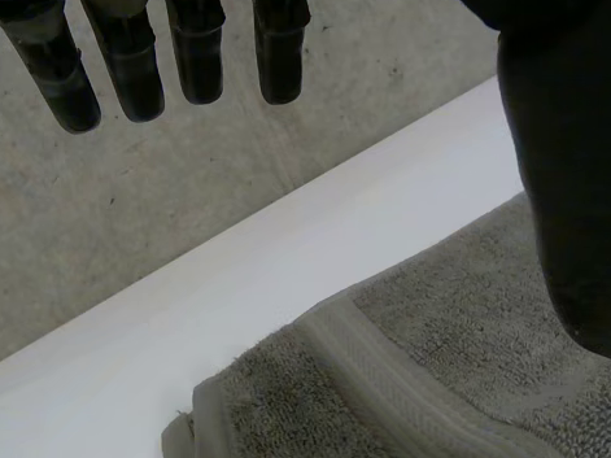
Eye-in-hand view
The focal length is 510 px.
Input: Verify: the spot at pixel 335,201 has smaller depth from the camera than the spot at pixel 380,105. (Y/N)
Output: Y
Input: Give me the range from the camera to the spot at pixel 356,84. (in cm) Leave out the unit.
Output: 71.5
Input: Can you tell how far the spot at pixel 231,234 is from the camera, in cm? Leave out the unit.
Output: 63.3
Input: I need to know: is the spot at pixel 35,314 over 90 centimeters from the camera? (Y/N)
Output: N
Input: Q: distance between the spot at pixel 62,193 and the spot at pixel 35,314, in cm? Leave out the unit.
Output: 14.7
